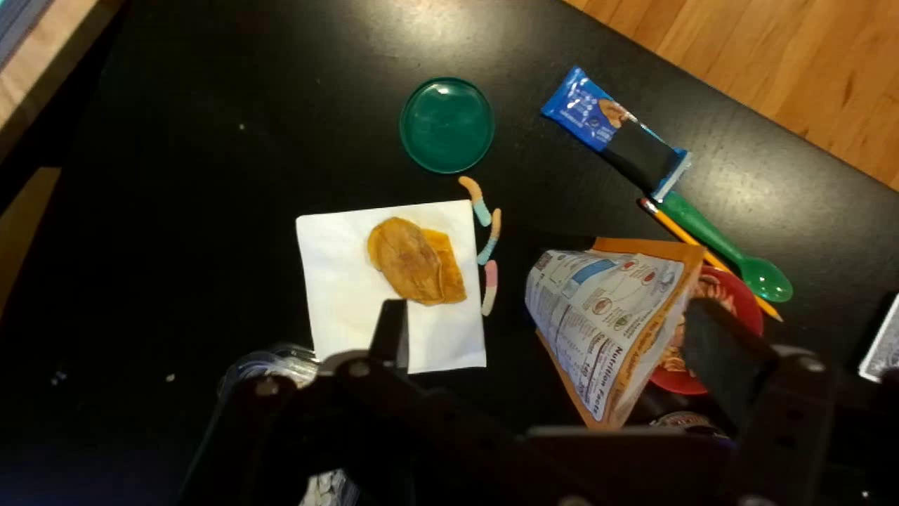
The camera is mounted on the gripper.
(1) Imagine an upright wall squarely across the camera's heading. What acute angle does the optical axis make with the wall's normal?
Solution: ~82 deg
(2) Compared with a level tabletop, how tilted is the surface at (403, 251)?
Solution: ~8 deg
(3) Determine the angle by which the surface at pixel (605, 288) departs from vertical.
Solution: ~17 deg
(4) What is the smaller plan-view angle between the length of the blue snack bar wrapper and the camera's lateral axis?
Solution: ~36 deg
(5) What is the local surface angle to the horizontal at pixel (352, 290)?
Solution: ~1 deg
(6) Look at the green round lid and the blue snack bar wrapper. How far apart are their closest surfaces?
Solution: ~4.6 centimetres
